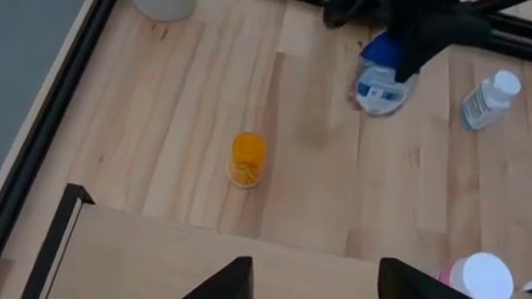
Q1. If a ripple spread out evenly in all directions from the camera, which object would it pass first, the white bottle near 486,104 or the white cap near 486,275?
A1. the white cap

Q2. If the image is revealed gradually from the bottom up, which of the white bottle near 486,104 or the white cap near 486,275 appears last?
A2. the white bottle

Q3. When rendering a z-buffer whose values increase with distance from the camera, which has the larger value, the white bottle near 486,104 or the white cap near 486,275?
A3. the white bottle

Q4. If the image were mirrored left to right before planning, on which side, right or left, would the white bottle near 486,104 appear?
A4. left

